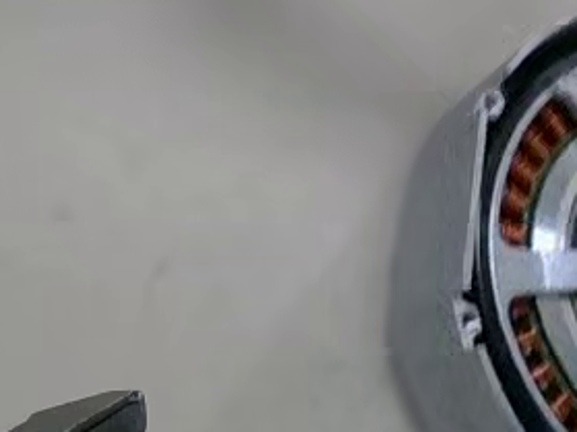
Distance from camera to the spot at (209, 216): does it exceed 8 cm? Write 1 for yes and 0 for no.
1
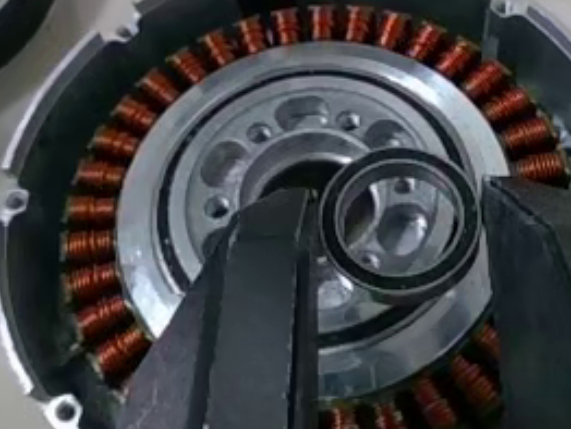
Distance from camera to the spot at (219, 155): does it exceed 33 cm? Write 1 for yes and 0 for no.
0
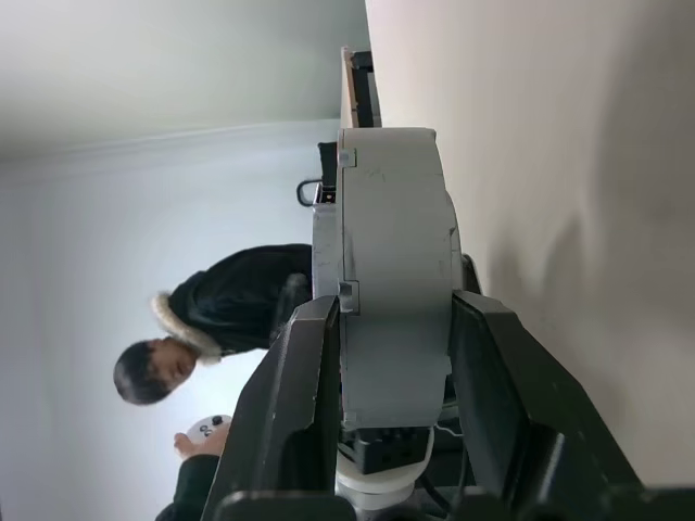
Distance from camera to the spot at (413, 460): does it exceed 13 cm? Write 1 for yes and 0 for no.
1
